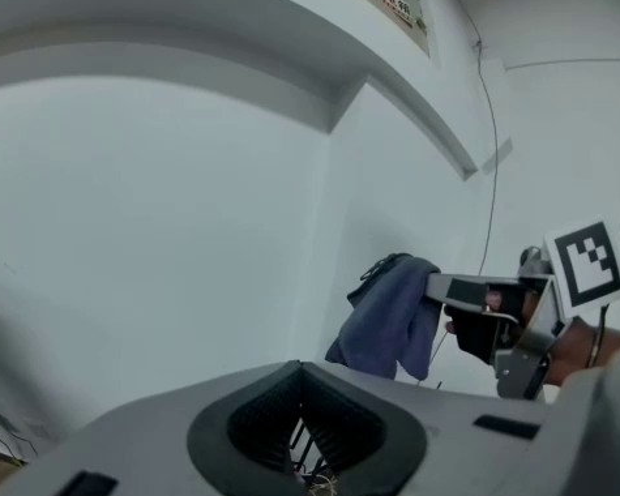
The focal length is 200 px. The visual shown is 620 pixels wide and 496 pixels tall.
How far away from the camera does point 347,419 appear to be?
6.4 cm

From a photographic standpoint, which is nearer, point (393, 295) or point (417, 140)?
point (393, 295)

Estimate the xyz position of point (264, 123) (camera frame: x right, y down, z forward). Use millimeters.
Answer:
(-102, -290, 413)

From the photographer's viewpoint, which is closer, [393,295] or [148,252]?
[393,295]

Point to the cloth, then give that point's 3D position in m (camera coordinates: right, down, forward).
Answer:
(392, 315), at (0.083, 0.066, 0.183)

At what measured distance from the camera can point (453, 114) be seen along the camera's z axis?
53.0 cm

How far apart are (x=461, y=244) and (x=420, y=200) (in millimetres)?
443

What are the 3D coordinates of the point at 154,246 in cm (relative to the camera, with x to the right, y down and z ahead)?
(-31.6, -0.9, 33.8)

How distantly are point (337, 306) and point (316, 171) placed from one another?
34.8 cm

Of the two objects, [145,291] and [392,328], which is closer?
[392,328]

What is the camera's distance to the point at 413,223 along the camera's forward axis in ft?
1.874

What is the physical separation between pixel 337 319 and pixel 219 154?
1.545ft

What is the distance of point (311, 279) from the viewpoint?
510 mm

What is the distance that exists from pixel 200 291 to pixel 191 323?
0.083m

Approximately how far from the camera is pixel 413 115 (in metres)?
0.499

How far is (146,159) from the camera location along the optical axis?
0.304 m

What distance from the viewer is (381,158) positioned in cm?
45.7

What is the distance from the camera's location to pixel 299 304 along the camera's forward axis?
21.36 inches
